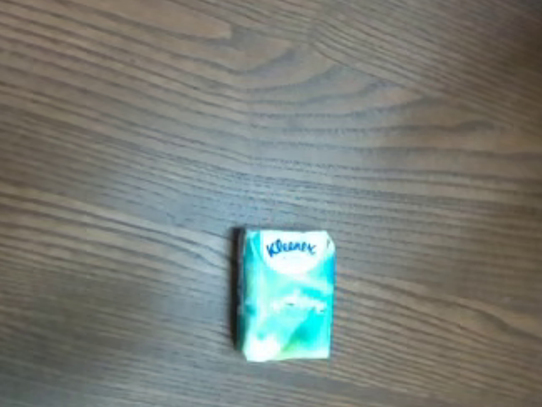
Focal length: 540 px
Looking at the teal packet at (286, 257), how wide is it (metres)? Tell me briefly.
In reality, the teal packet at (286, 257) is 0.055 m wide.
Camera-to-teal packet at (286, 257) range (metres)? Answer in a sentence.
The camera is separated from the teal packet at (286, 257) by 0.307 m.
